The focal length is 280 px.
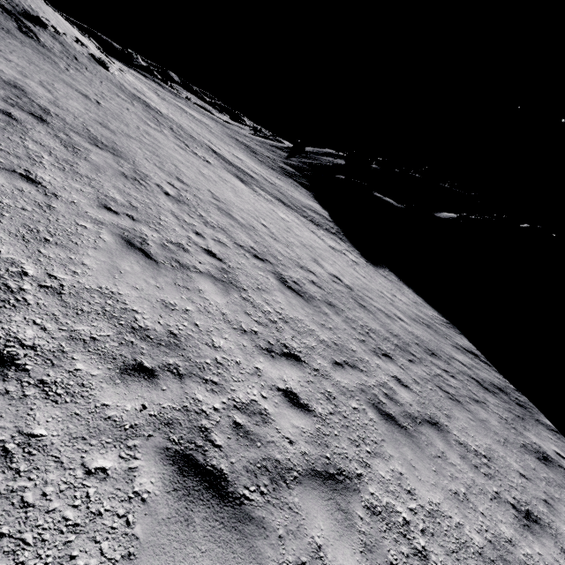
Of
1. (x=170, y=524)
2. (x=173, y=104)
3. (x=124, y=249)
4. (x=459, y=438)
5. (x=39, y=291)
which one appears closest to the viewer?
(x=170, y=524)

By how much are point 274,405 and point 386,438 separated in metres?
2.38

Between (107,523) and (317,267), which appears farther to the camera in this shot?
(317,267)

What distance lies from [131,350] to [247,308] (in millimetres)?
2702

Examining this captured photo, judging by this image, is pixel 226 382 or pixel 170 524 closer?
pixel 170 524

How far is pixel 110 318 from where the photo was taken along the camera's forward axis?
3705mm

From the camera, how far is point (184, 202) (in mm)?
8969

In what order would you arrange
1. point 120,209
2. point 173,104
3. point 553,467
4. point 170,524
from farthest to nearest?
point 173,104 > point 553,467 > point 120,209 > point 170,524

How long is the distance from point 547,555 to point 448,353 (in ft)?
27.3

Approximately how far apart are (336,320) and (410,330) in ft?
18.4

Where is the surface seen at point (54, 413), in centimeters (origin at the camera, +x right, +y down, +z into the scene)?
(-203, 117, 252)

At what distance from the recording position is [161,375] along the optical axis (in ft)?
11.3

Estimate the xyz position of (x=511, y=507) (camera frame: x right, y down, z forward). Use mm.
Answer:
(4530, 4443, 5586)

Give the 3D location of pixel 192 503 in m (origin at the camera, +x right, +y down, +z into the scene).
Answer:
(-0.82, 2.01, 2.56)

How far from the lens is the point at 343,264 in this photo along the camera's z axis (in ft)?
51.2

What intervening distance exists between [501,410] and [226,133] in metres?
45.2

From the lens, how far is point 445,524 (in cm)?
417

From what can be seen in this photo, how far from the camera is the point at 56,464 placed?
2.25m

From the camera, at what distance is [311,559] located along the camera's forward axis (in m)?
2.76

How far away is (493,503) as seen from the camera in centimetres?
532

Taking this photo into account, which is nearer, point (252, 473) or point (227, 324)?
point (252, 473)

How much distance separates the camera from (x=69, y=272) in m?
3.92

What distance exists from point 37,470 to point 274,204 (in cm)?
1774
